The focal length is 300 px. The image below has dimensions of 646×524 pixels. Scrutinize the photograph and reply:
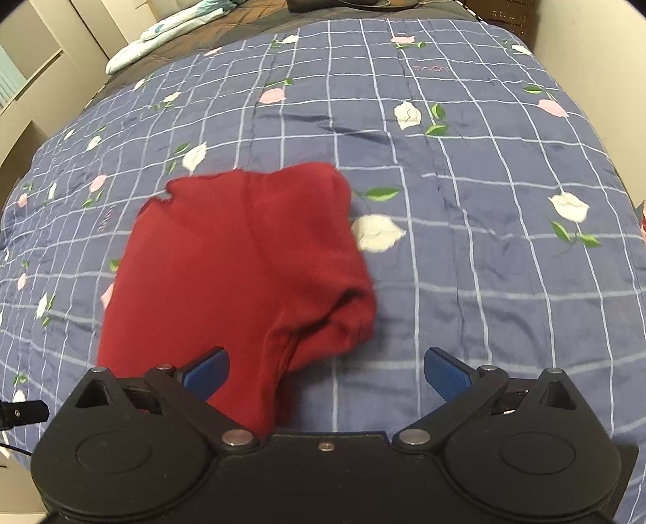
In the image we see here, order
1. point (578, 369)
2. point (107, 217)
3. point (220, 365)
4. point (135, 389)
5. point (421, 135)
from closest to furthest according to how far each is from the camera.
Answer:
point (135, 389) < point (220, 365) < point (578, 369) < point (421, 135) < point (107, 217)

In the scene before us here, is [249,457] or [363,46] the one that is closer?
[249,457]

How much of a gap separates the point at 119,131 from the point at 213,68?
0.248 m

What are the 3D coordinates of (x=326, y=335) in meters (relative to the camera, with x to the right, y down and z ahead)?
(0.000, 0.042, 0.224)

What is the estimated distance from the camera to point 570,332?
0.673ft

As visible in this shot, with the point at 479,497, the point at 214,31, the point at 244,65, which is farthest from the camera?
the point at 214,31

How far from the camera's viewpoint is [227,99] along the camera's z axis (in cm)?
42.2

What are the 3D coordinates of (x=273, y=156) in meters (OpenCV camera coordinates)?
(-0.067, -0.154, 0.356)

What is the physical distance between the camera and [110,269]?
13.48 inches

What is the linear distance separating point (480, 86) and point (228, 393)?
49.4 cm

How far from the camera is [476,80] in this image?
1.120 feet

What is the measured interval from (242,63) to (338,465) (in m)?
0.655

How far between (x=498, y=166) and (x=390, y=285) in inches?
7.64

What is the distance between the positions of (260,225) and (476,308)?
20.8 centimetres

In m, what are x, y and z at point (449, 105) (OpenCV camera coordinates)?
(0.162, -0.231, 0.330)

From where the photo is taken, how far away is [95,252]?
368 millimetres

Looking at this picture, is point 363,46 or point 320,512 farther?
point 363,46

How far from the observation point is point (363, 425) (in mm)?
220

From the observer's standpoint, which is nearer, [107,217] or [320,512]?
[320,512]

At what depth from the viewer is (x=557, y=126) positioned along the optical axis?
0.281m

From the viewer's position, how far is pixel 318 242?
25.5 cm

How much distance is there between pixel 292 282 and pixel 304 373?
0.251 feet

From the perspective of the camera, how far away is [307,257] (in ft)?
0.821
